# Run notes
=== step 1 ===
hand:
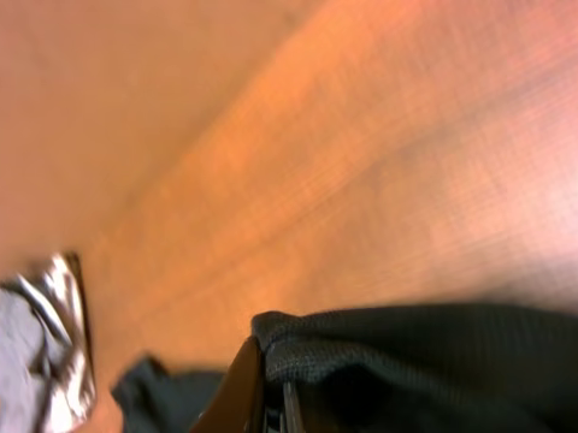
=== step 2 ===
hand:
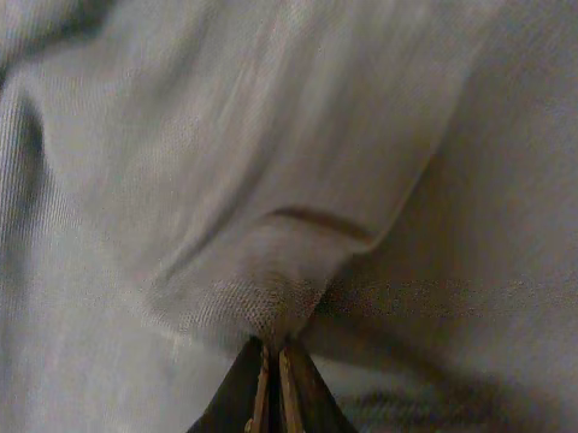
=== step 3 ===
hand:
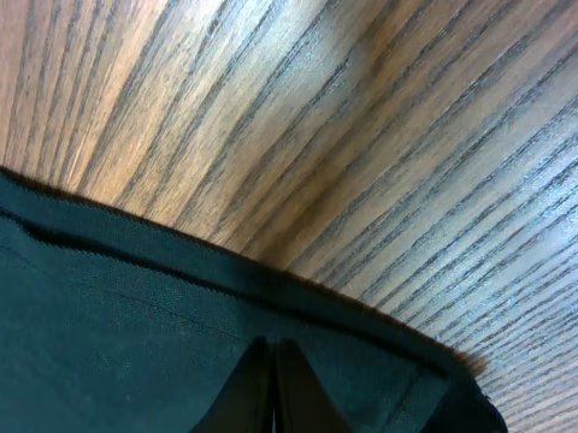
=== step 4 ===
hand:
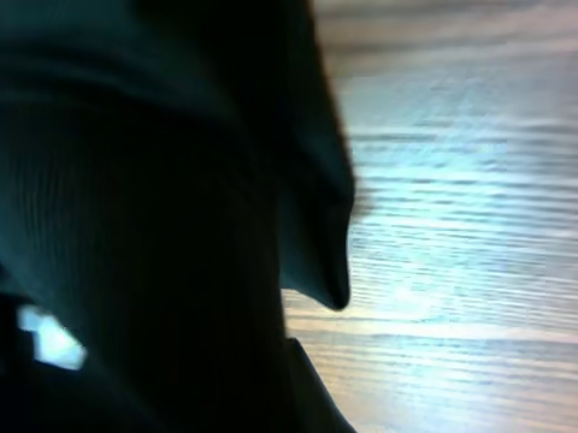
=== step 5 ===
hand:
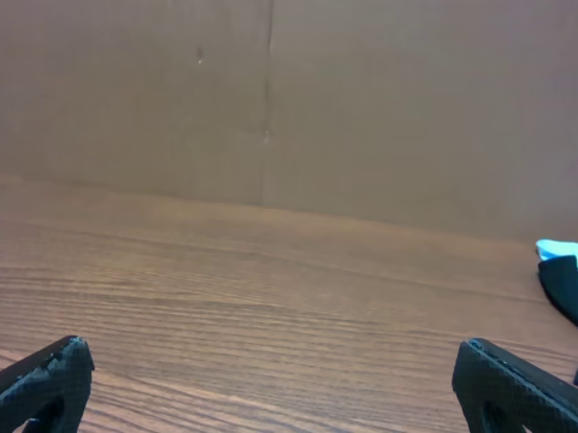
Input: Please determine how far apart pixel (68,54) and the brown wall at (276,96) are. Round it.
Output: It comes to 33 centimetres.
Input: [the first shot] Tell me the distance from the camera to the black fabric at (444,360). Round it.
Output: It's roughly 21 centimetres from the lens.
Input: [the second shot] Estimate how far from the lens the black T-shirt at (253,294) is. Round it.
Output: About 10 centimetres from the camera.
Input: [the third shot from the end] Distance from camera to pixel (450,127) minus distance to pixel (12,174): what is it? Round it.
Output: Just about -3 centimetres.
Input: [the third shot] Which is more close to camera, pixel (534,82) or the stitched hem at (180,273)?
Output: Pixel (534,82) is closer.
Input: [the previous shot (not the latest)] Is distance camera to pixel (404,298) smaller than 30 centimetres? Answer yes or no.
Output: yes
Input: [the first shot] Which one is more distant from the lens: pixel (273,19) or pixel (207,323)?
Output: I think pixel (207,323).
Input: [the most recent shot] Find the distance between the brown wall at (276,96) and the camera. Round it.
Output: I'd say 57 centimetres.
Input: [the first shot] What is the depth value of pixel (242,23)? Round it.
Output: Roughly 32 centimetres.
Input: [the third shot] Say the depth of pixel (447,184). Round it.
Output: The depth is 9 centimetres.
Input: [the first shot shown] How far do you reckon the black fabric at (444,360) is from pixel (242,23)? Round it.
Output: Around 29 centimetres.
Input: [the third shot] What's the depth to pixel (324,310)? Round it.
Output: Depth: 11 centimetres.
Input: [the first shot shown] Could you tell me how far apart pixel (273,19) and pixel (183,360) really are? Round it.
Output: About 34 centimetres apart.
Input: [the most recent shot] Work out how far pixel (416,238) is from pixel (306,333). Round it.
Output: Just about 28 centimetres.
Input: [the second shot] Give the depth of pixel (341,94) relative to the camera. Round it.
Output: Pixel (341,94) sits about 10 centimetres away.
